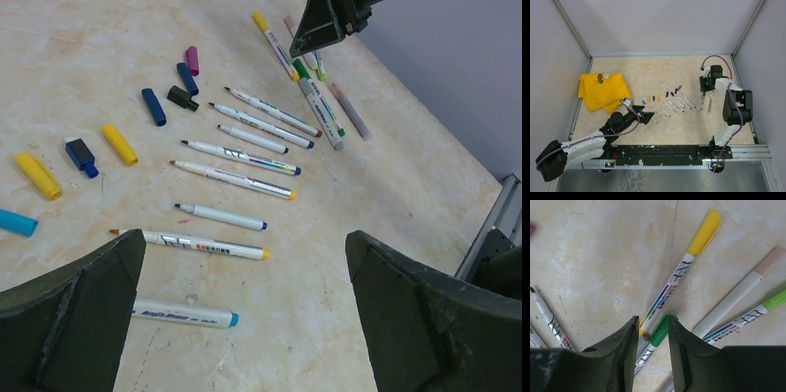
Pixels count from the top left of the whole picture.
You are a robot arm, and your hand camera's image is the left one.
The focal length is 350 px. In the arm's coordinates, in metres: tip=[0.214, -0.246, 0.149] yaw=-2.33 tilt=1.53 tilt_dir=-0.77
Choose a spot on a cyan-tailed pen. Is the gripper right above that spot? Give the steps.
Cyan-tailed pen: pixel (184, 313)
Going straight down, the gripper lands at: (171, 327)
Offset right in the image ≈ 0.007 m
Offset up in the image ≈ 0.008 m
Image right, in the arm's axes = (cos(yaw), sin(yaw)) = (cos(-2.33), sin(-2.33)) = (-0.688, -0.725)
Image up, in the arm's axes = (-sin(yaw), cos(yaw)) = (0.725, -0.688)
Move = offset right · image right + offset up · image up = 0.007 · (-0.688, -0.725) + 0.008 · (0.725, -0.688) = (0.001, -0.011) m
Goal = tip + move = (0.214, -0.246) + (0.001, -0.011) = (0.215, -0.257) m
Length of the move = √(0.001² + (-0.011)²) = 0.011 m
Lined up (within 0.02 m)? 0.011 < 0.02, so yes
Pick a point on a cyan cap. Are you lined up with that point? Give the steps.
Cyan cap: pixel (10, 221)
Going straight down, the gripper lands at: (171, 327)
Offset right in the image ≈ -0.123 m
Offset up in the image ≈ 0.050 m
Image right, in the arm's axes = (cos(yaw), sin(yaw)) = (cos(-2.33), sin(-2.33)) = (-0.688, -0.725)
Image up, in the arm's axes = (-sin(yaw), cos(yaw)) = (0.725, -0.688)
Move = offset right · image right + offset up · image up = -0.123 · (-0.688, -0.725) + 0.050 · (0.725, -0.688) = (0.121, 0.055) m
Goal = tip + move = (0.214, -0.246) + (0.121, 0.055) = (0.335, -0.191) m
Length of the move = √(0.121² + 0.055²) = 0.133 m
Lined up (within 0.02 m)? 0.133 ≥ 0.02, so no
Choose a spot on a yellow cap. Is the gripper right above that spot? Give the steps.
Yellow cap: pixel (38, 175)
Going straight down, the gripper lands at: (171, 327)
Offset right in the image ≈ -0.119 m
Offset up in the image ≈ 0.089 m
Image right, in the arm's axes = (cos(yaw), sin(yaw)) = (cos(-2.33), sin(-2.33)) = (-0.688, -0.725)
Image up, in the arm's axes = (-sin(yaw), cos(yaw)) = (0.725, -0.688)
Move = offset right · image right + offset up · image up = -0.119 · (-0.688, -0.725) + 0.089 · (0.725, -0.688) = (0.146, 0.025) m
Goal = tip + move = (0.214, -0.246) + (0.146, 0.025) = (0.360, -0.221) m
Length of the move = √(0.146² + 0.025²) = 0.148 m
Lined up (within 0.02 m)? 0.148 ≥ 0.02, so no
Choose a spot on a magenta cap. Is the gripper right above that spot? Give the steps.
Magenta cap: pixel (192, 59)
Going straight down, the gripper lands at: (171, 327)
Offset right in the image ≈ -0.024 m, ignoring height (the point only appears right of the landing spot because of the viewpoint)
Offset up in the image ≈ 0.298 m
Image right, in the arm's axes = (cos(yaw), sin(yaw)) = (cos(-2.33), sin(-2.33)) = (-0.688, -0.725)
Image up, in the arm's axes = (-sin(yaw), cos(yaw)) = (0.725, -0.688)
Move = offset right · image right + offset up · image up = -0.024 · (-0.688, -0.725) + 0.298 · (0.725, -0.688) = (0.233, -0.188) m
Goal = tip + move = (0.214, -0.246) + (0.233, -0.188) = (0.447, -0.434) m
Length of the move = √(0.233² + (-0.188)²) = 0.299 m
Lined up (within 0.02 m)? 0.299 ≥ 0.02, so no
